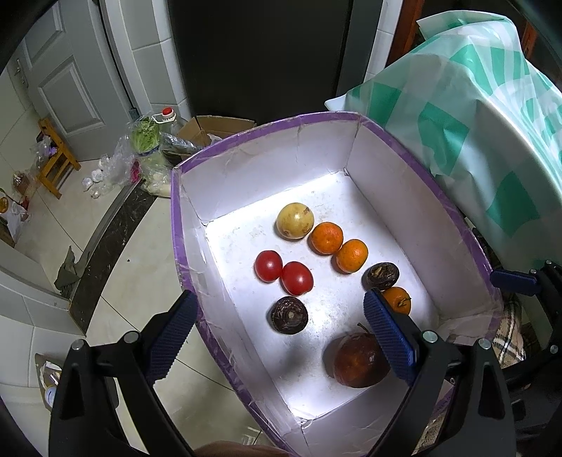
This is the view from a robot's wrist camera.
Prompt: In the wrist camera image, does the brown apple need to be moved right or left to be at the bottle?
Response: Left.

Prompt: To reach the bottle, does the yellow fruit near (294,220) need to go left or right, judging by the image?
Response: Left.

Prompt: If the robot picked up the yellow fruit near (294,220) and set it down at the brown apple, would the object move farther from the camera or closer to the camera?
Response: Closer.

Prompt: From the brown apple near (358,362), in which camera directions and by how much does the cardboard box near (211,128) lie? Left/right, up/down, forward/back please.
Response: 13.6 inches left, 20.7 inches up and 22.7 inches forward.

